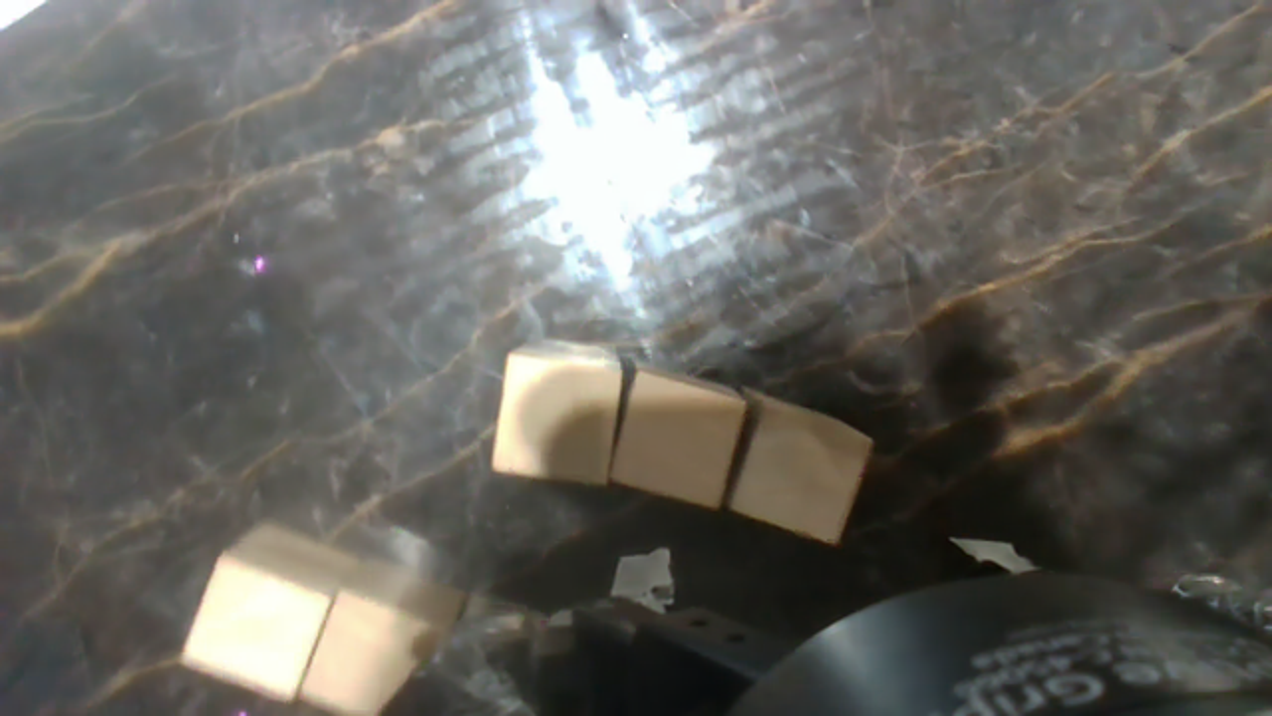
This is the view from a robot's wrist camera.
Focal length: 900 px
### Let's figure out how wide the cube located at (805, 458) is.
3.0 centimetres

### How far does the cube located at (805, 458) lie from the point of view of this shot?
23.4 centimetres

